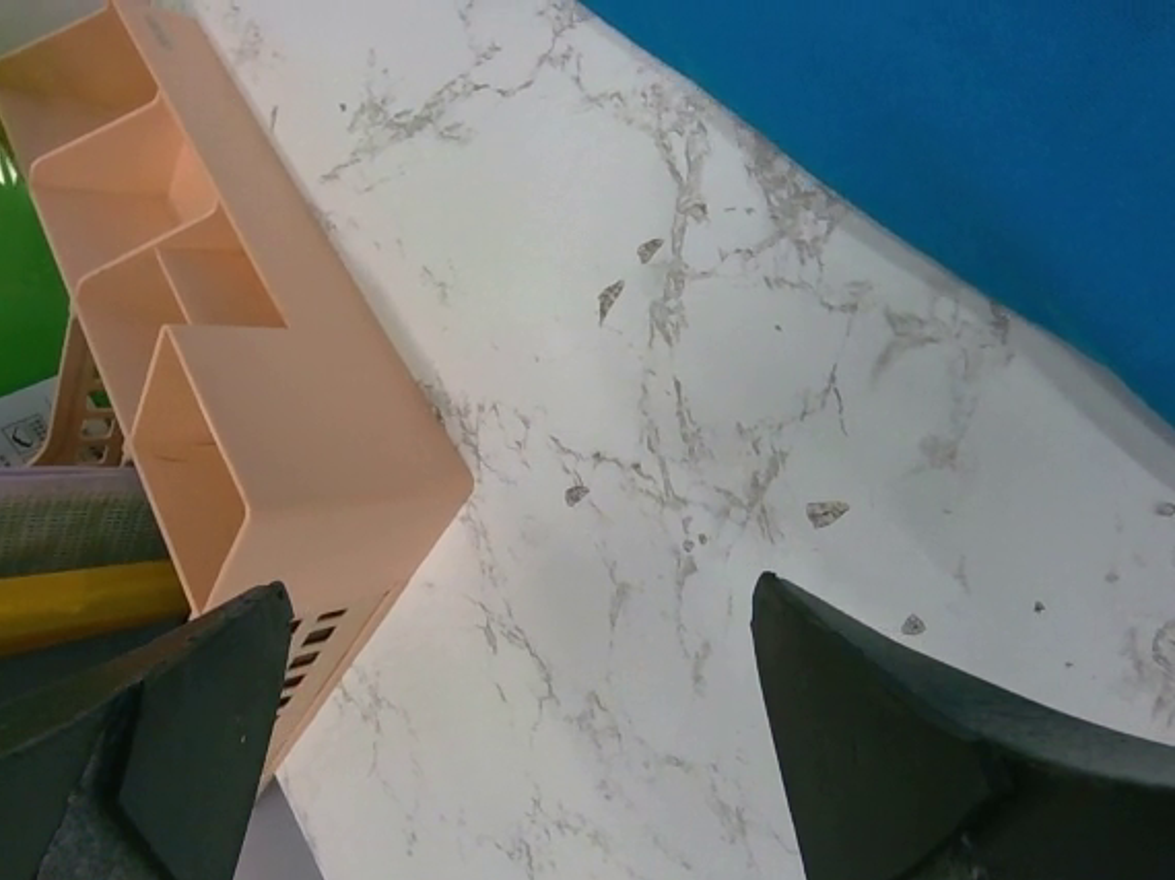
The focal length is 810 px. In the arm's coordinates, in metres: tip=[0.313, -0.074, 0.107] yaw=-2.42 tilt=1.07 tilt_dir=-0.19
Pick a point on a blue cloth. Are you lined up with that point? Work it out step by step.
Blue cloth: pixel (998, 132)
Spot straight below the gripper: (787, 541)
Offset right in the picture ≈ 0.050 m
Offset up in the picture ≈ 0.090 m
Picture right, in the arm's axes = (cos(yaw), sin(yaw)) = (cos(-2.42), sin(-2.42)) = (-0.751, -0.661)
Picture up, in the arm's axes = (-sin(yaw), cos(yaw)) = (0.661, -0.751)
Move = offset right × picture right + offset up × picture up = 0.050 × (-0.751, -0.661) + 0.090 × (0.661, -0.751) = (0.022, -0.101) m
Target = tip + move = (0.313, -0.074) + (0.022, -0.101) = (0.335, -0.175) m
Distance to move = √(0.022² + (-0.101)²) = 0.103 m
Lined up (within 0.02 m)? 0.103 ≥ 0.02, so no
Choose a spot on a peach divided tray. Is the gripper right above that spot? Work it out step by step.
Peach divided tray: pixel (289, 448)
Spot straight below the gripper: (787, 541)
Offset right in the picture ≈ -0.137 m
Offset up in the picture ≈ 0.022 m
Picture right, in the arm's axes = (cos(yaw), sin(yaw)) = (cos(-2.42), sin(-2.42)) = (-0.751, -0.661)
Picture up, in the arm's axes = (-sin(yaw), cos(yaw)) = (0.661, -0.751)
Move = offset right × picture right + offset up × picture up = -0.137 × (-0.751, -0.661) + 0.022 × (0.661, -0.751) = (0.117, 0.074) m
Target = tip + move = (0.313, -0.074) + (0.117, 0.074) = (0.430, 0.000) m
Distance to move = √(0.117² + 0.074²) = 0.138 m
Lined up (within 0.02 m)? 0.138 ≥ 0.02, so no
